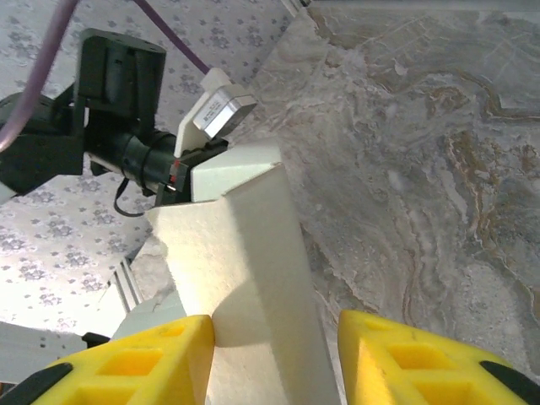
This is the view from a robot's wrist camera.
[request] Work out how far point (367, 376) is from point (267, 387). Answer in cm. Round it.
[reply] 4 cm
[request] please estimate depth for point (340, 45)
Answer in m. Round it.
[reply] 0.59 m
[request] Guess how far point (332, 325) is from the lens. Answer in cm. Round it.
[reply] 40 cm
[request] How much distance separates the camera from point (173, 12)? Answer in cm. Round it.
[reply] 63 cm
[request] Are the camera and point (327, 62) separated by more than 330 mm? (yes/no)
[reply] yes
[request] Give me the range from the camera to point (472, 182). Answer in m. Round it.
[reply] 0.36 m
